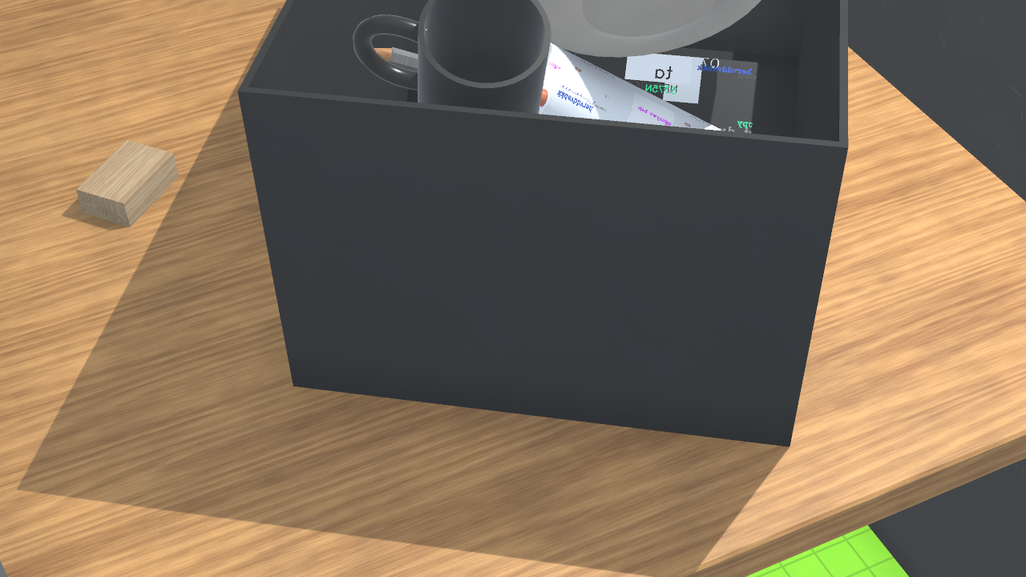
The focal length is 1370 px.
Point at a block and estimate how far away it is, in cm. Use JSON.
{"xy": [127, 183], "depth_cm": 94.7}
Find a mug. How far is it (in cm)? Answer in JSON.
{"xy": [467, 53], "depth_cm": 76.4}
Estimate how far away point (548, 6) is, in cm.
85.8
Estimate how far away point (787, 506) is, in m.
0.766
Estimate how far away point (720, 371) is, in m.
0.763
